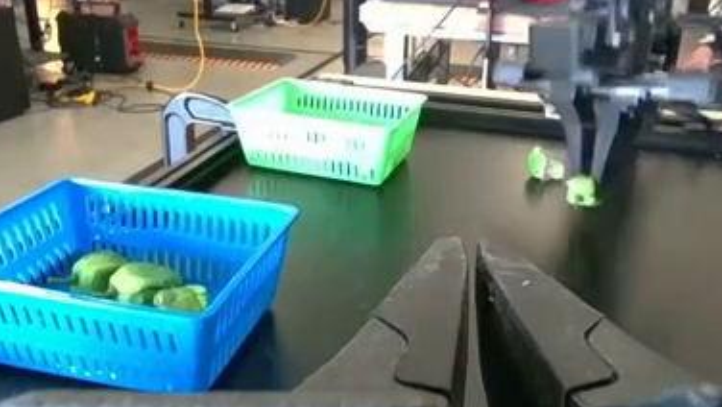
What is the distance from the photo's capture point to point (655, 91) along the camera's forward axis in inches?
15.89

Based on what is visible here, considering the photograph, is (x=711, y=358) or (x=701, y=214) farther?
(x=701, y=214)

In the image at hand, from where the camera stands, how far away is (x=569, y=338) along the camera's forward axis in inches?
2.69

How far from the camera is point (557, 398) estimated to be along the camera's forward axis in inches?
2.46

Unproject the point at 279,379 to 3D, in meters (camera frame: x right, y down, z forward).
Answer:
(-0.039, 0.085, 0.315)

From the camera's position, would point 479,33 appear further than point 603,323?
Yes

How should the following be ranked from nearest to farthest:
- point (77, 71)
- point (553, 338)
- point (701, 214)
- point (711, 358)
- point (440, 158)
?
point (553, 338), point (711, 358), point (701, 214), point (440, 158), point (77, 71)

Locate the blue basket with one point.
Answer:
(93, 283)

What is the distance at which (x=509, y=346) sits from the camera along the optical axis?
0.262ft

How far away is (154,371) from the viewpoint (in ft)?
0.960

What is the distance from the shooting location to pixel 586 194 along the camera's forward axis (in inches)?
19.48

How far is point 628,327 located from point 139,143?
3.161m

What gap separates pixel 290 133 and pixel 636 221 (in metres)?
0.292

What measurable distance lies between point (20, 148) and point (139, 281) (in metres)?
3.199

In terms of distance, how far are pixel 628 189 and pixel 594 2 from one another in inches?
8.10

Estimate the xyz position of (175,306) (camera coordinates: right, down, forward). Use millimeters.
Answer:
(-93, 52, 331)

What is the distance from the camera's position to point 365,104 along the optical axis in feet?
2.010

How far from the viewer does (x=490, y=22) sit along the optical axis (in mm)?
1574
